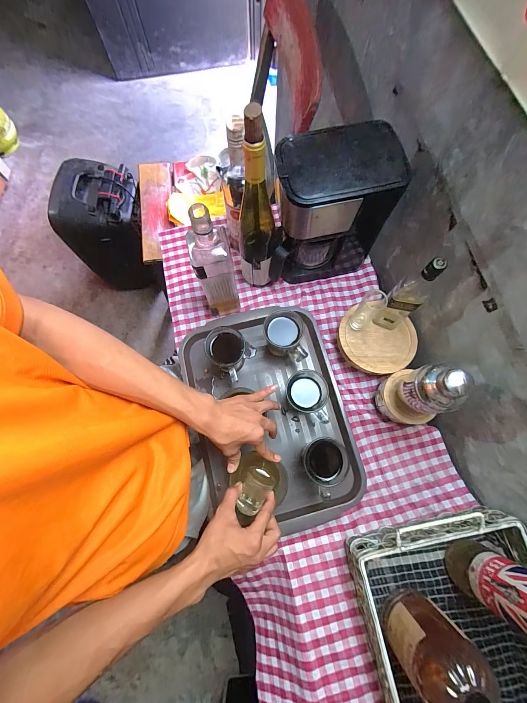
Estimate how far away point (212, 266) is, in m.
0.482
